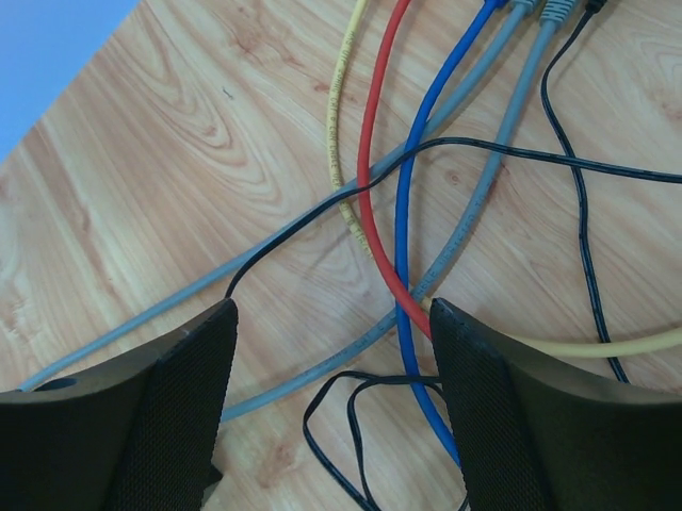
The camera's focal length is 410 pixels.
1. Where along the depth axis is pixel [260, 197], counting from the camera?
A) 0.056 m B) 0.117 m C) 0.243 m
C
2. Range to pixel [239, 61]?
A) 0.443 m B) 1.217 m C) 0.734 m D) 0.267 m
D
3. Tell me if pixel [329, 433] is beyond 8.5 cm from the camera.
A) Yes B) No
A
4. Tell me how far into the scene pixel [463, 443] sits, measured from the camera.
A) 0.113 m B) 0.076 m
A
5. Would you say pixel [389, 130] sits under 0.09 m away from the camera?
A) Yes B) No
B
